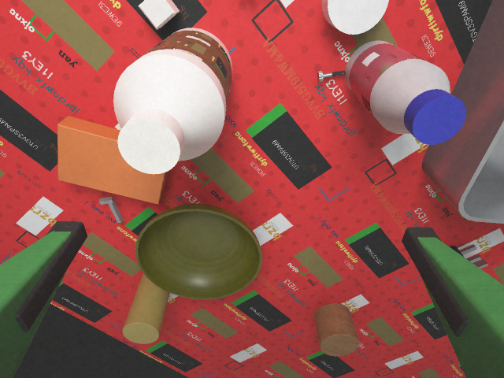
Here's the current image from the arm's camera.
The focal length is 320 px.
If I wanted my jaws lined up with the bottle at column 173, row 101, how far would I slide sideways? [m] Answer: Left by 0.039 metres.
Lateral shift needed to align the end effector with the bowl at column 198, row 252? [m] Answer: Left by 0.065 metres.
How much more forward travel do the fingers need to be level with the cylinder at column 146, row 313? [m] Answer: 0.148 metres.
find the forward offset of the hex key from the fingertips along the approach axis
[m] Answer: 0.210 metres.
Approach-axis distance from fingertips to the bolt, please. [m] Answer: 0.210 metres.
